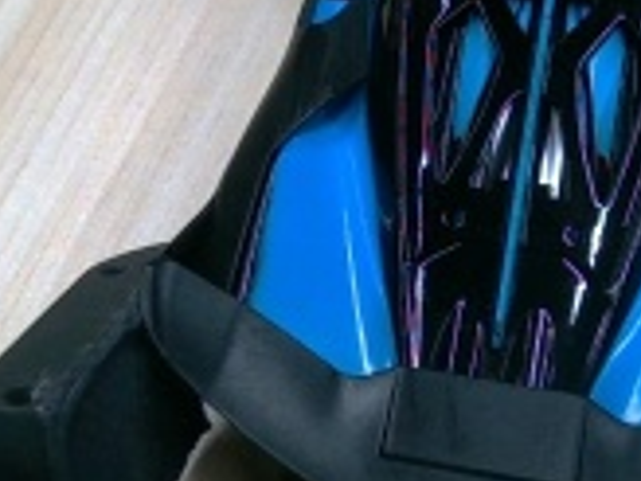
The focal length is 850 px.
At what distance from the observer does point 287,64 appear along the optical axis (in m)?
0.093

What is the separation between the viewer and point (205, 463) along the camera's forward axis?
108mm

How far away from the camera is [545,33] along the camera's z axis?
8.5 centimetres

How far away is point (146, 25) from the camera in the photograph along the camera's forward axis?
0.144 m

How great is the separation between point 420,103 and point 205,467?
0.053 meters

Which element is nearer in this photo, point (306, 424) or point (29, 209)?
point (306, 424)

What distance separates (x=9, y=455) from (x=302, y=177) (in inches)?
1.45

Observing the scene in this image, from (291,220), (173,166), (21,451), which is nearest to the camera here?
(21,451)

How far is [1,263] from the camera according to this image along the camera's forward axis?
0.127 meters

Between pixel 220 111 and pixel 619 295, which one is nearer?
pixel 619 295

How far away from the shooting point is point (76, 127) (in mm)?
136

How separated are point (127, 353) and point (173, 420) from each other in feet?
0.044

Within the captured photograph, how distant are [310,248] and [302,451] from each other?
0.082 ft

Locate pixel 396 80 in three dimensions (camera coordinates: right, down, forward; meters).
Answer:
(0.008, -0.017, 0.090)

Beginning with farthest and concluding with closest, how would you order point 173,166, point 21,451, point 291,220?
point 173,166 > point 291,220 > point 21,451

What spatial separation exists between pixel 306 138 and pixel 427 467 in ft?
0.115

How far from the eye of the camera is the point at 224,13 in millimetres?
142

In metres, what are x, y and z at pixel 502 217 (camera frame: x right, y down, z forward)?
(0.019, -0.002, 0.085)

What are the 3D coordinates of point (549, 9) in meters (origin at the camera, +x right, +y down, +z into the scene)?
(0.023, -0.023, 0.084)

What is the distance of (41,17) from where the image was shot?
14.8 cm

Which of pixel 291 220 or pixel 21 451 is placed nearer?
pixel 21 451

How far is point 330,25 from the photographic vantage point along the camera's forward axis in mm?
93
